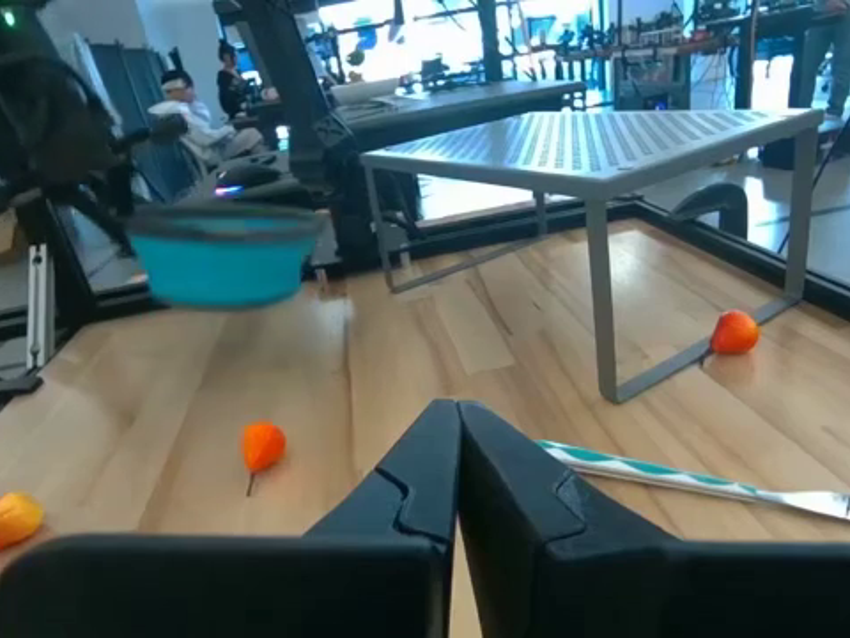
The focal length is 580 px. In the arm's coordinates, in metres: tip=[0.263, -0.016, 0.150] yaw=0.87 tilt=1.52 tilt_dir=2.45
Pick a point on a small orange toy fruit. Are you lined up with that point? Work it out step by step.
Small orange toy fruit: at (15, 516)
Spot straight below the gripper: below the picture
Error right in the picture ≈ -0.284 m
Error up in the picture ≈ 0.184 m
Picture right, in the arm's axes = (cos(yaw), sin(yaw)) = (cos(0.87), sin(0.87)) = (0.645, 0.764)
Picture up, in the arm's axes = (-sin(yaw), cos(yaw)) = (-0.764, 0.645)
Move = error right · picture right + error up · picture up = -0.284 · (0.645, 0.764) + 0.184 · (-0.764, 0.645) = (-0.324, -0.098) m
Target = tip + move = (0.263, -0.016) + (-0.324, -0.098) = (-0.061, -0.114) m
Length of the move = √((-0.324)² + (-0.098)²) = 0.338 m
Lined up (within 0.02 m)? 0.338 ≥ 0.02, so no
